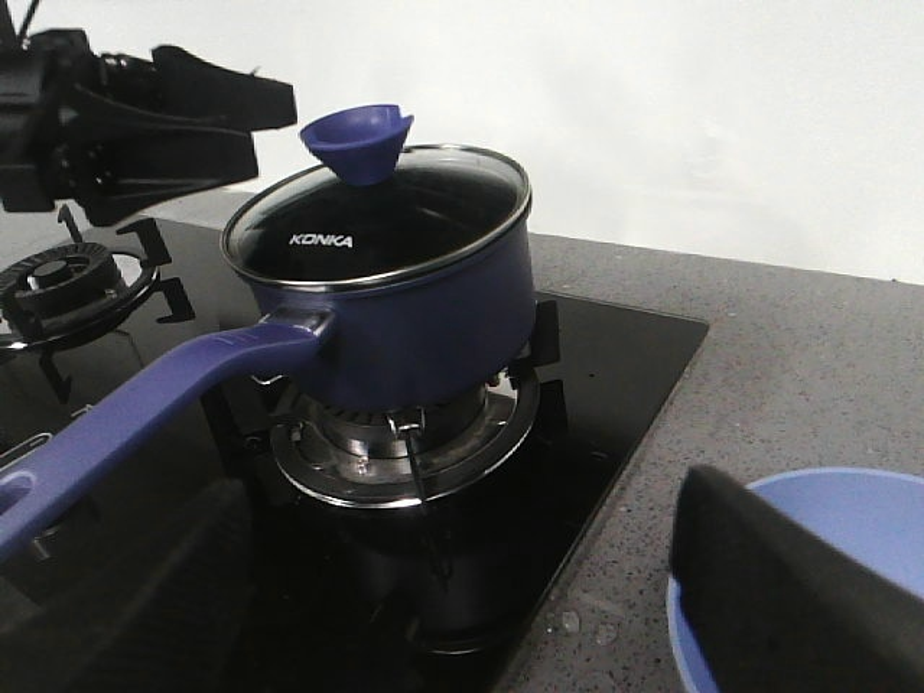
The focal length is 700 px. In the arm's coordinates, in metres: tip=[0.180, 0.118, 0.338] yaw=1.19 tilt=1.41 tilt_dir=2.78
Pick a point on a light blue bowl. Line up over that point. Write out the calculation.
Light blue bowl: at (864, 511)
Going straight down, the gripper lands: below the image
Gap right in the image ~ 0.145 m
Gap up in the image ~ 0.132 m
Image right, in the arm's axes = (cos(yaw), sin(yaw)) = (cos(1.19), sin(1.19)) = (0.372, 0.928)
Image up, in the arm's axes = (-sin(yaw), cos(yaw)) = (-0.928, 0.372)
Move = gap right * image right + gap up * image up = 0.145 * (0.372, 0.928) + 0.132 * (-0.928, 0.372) = (-0.069, 0.184) m
Target = tip + move = (0.180, 0.118) + (-0.069, 0.184) = (0.111, 0.302) m
Distance to move = sqrt((-0.069)**2 + 0.184**2) = 0.197 m
Lined up to begin with (within 0.02 m)? 0.197 >= 0.02, so no
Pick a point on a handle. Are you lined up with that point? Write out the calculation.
Handle: at (39, 487)
Going straight down, the gripper lands: below the image
Gap right in the image ~ -0.148 m
Gap up in the image ~ 0.093 m
Image right, in the arm's axes = (cos(yaw), sin(yaw)) = (cos(1.19), sin(1.19)) = (0.372, 0.928)
Image up, in the arm's axes = (-sin(yaw), cos(yaw)) = (-0.928, 0.372)
Move = gap right * image right + gap up * image up = -0.148 * (0.372, 0.928) + 0.093 * (-0.928, 0.372) = (-0.141, -0.103) m
Target = tip + move = (0.180, 0.118) + (-0.141, -0.103) = (0.039, 0.015) m
Distance to move = sqrt((-0.141)**2 + (-0.103)**2) = 0.175 m
Lined up (within 0.02 m)? 0.175 >= 0.02, so no
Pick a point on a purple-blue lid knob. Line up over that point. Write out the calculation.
Purple-blue lid knob: at (357, 140)
Going straight down, the gripper lands: below the image
Gap right in the image ~ -0.060 m
Gap up in the image ~ 0.313 m
Image right, in the arm's axes = (cos(yaw), sin(yaw)) = (cos(1.19), sin(1.19)) = (0.372, 0.928)
Image up, in the arm's axes = (-sin(yaw), cos(yaw)) = (-0.928, 0.372)
Move = gap right * image right + gap up * image up = -0.060 * (0.372, 0.928) + 0.313 * (-0.928, 0.372) = (-0.313, 0.061) m
Target = tip + move = (0.180, 0.118) + (-0.313, 0.061) = (-0.133, 0.179) m
Distance to move = sqrt((-0.313)**2 + 0.061**2) = 0.319 m
Lined up to begin with (within 0.02 m)? 0.319 >= 0.02, so no
